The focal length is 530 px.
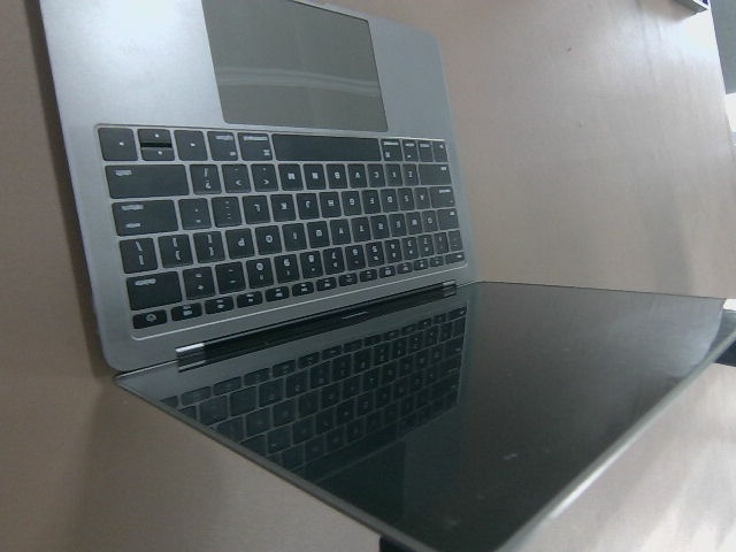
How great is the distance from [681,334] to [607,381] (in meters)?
0.061

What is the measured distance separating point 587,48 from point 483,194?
0.343 m

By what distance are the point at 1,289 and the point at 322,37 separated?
25.1cm

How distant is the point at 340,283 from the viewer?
1.161ft

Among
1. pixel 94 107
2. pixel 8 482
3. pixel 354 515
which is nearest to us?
pixel 354 515

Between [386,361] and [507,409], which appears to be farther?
[386,361]

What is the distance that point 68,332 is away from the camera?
0.249 meters

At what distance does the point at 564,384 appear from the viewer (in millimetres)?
189

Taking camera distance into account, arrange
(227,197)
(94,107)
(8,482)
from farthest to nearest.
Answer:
1. (227,197)
2. (94,107)
3. (8,482)

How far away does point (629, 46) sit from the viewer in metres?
0.801

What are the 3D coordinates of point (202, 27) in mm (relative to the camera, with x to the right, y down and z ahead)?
(-94, -143, 304)

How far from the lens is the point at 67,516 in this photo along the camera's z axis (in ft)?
0.791

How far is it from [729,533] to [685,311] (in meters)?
0.894

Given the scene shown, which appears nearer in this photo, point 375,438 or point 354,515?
point 354,515

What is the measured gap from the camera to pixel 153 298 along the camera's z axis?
26.9 cm

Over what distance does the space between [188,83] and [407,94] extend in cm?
18.5

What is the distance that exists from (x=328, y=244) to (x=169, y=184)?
107 mm

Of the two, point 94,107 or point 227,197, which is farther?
point 227,197

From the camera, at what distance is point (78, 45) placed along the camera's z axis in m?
0.257

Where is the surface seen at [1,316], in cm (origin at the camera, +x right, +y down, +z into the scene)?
(-15.9, 1.6, 23.1)

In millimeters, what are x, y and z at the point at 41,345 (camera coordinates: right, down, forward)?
(-147, 30, 241)

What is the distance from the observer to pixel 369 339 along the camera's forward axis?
0.280m

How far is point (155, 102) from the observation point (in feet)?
0.919
